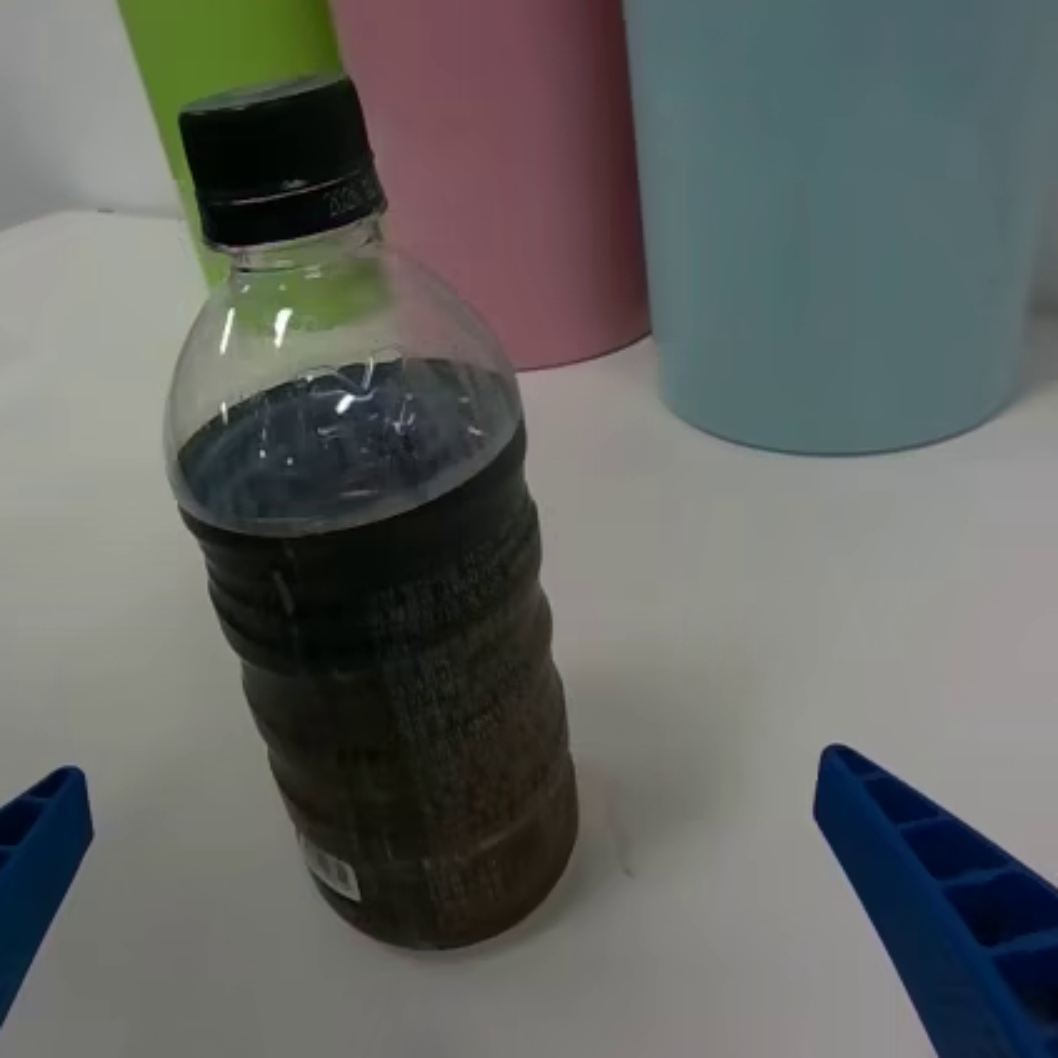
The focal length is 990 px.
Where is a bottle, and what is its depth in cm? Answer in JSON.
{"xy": [373, 523], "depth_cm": 16.5}
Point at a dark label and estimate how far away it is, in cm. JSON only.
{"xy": [393, 751], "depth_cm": 19.1}
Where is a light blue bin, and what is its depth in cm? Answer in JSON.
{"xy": [846, 103], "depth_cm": 31.0}
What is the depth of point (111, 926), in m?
0.246
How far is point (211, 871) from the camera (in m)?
0.256
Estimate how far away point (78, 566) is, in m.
0.398
